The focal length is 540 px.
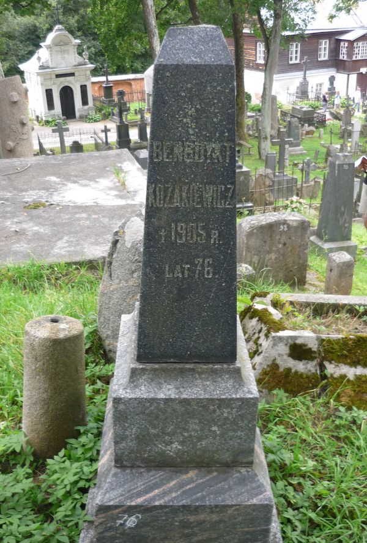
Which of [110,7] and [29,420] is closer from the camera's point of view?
[29,420]

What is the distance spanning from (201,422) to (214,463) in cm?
24

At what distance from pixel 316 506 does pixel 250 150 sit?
20.1 meters

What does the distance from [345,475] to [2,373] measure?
89.7 inches

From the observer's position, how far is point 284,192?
13.8 meters

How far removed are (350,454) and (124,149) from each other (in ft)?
28.1

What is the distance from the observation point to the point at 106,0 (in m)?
18.8

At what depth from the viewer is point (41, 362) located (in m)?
2.98

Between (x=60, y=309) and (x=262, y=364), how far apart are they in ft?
5.70

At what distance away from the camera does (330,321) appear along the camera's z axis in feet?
13.9

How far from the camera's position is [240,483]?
251cm

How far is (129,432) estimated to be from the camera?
2.51 m

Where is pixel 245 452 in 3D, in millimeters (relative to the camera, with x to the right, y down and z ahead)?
(293, 856, 2559)

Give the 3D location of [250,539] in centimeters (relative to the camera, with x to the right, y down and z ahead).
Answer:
(31, 125, 253)

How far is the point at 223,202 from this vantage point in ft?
7.77

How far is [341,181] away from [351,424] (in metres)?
6.00

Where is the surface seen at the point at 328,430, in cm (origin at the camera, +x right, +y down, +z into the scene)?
(86, 95, 323)

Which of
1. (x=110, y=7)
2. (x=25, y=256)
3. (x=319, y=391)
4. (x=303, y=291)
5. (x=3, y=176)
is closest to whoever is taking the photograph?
(x=319, y=391)

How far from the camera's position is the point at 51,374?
2996 millimetres

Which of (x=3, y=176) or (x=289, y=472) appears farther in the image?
(x=3, y=176)

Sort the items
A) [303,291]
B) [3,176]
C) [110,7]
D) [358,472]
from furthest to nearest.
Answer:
[110,7], [3,176], [303,291], [358,472]

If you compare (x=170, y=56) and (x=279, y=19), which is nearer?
(x=170, y=56)

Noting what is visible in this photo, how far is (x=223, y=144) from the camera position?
2297 mm
